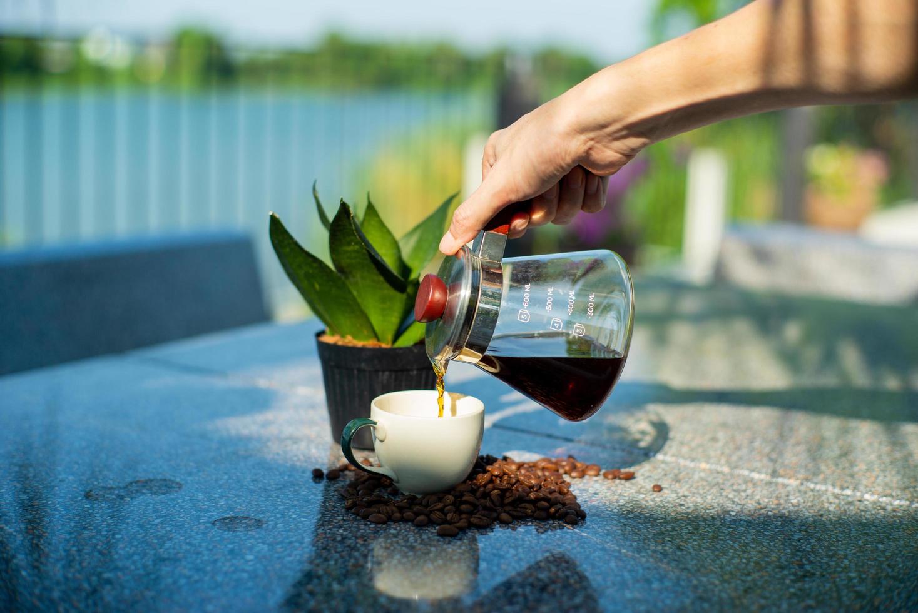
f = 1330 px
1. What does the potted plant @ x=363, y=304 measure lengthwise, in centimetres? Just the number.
20.9
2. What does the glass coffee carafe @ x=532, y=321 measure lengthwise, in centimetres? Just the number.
15.8
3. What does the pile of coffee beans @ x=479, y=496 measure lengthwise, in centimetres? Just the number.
21.5
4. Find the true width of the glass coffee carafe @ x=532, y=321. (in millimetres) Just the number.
101
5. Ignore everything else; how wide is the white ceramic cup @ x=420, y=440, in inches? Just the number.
3.0
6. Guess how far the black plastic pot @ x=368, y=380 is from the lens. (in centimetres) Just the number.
108.8
